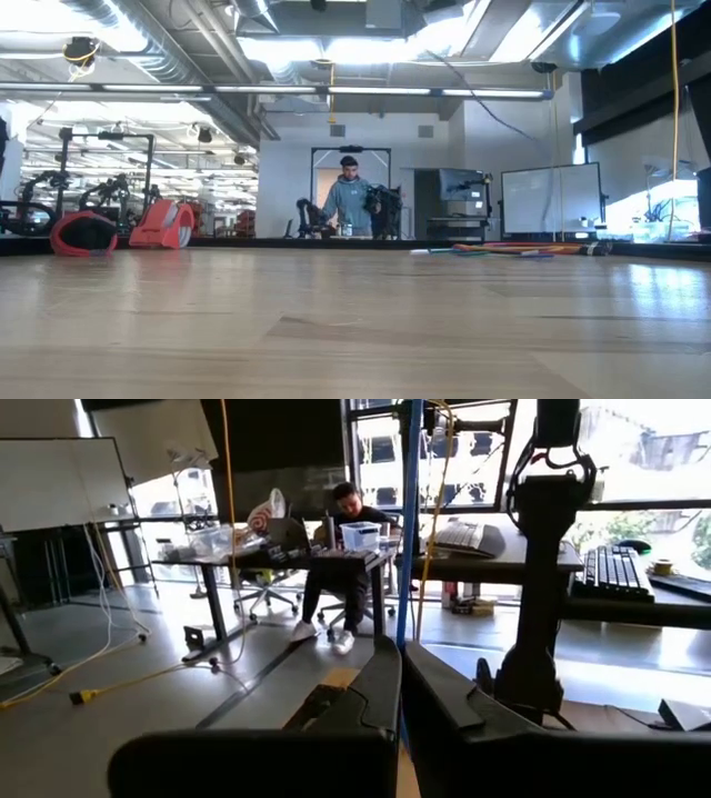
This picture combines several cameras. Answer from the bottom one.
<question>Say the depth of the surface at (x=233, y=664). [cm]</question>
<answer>The surface at (x=233, y=664) sits about 227 cm away.</answer>
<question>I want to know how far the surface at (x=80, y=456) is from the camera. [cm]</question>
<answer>I'd estimate 229 cm.</answer>
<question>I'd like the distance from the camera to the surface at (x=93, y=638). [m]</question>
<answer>2.80 m, roughly.</answer>
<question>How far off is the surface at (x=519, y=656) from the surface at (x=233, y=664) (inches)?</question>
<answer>Best guess: 81 in.</answer>
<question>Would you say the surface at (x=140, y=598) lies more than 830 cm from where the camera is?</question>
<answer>no</answer>
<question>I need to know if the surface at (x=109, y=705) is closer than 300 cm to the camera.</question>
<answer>yes</answer>
